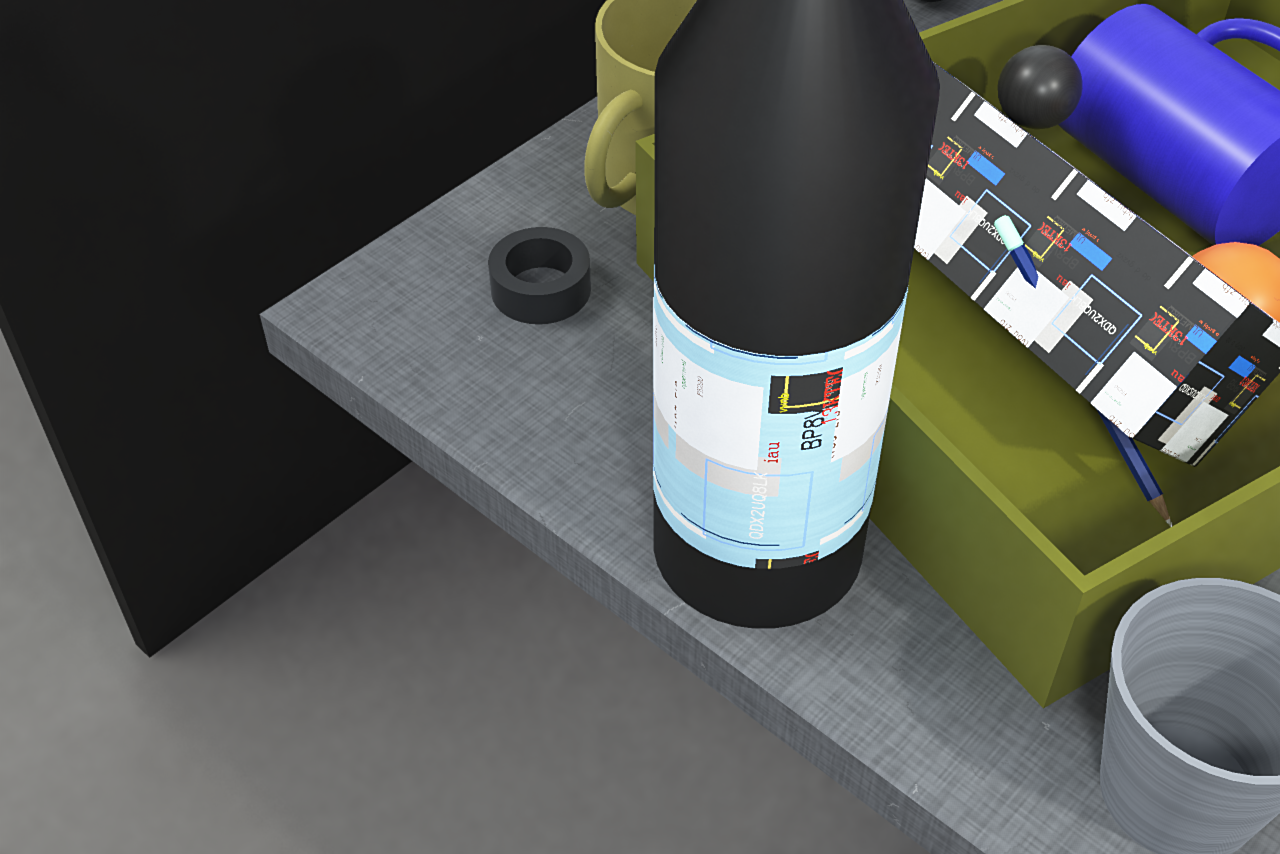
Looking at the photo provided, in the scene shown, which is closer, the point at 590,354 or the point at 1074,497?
the point at 1074,497

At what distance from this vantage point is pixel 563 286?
28.90 inches

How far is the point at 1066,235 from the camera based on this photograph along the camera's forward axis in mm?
654

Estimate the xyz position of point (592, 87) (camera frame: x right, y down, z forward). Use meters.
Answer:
(-0.042, -0.303, 1.398)

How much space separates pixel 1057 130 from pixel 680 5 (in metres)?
0.21

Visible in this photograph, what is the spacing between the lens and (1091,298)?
64.1 cm

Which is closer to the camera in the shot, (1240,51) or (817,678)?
(817,678)

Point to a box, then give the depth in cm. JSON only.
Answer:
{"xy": [1091, 283], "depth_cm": 64.3}

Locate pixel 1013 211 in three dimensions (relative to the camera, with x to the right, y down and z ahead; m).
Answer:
(0.161, -0.093, 0.672)

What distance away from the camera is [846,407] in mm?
539

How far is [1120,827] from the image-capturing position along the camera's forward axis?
0.57 m

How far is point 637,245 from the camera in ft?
2.50

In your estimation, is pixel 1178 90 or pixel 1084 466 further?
pixel 1178 90

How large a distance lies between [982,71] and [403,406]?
35.1 centimetres

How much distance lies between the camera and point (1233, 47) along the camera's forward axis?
88.9cm

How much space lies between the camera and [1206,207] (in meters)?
0.74

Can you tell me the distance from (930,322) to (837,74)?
0.31 m

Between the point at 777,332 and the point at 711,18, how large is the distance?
0.339 feet
